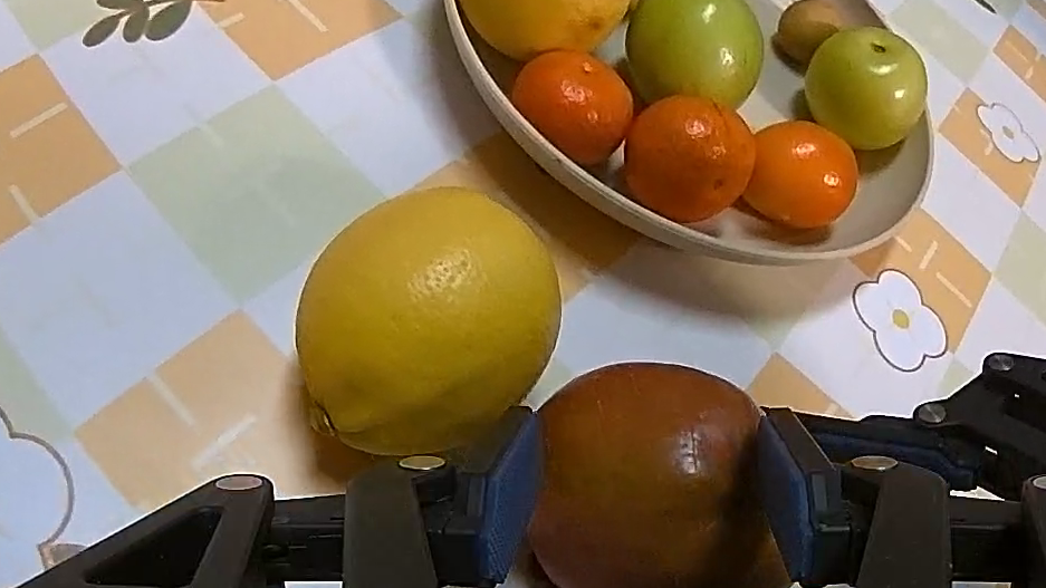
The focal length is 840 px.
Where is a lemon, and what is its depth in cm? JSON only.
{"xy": [429, 315], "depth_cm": 16.1}
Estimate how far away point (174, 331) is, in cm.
18.1
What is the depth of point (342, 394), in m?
0.159
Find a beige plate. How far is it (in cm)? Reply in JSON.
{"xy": [894, 179], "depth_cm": 30.3}
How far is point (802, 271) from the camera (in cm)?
28.1
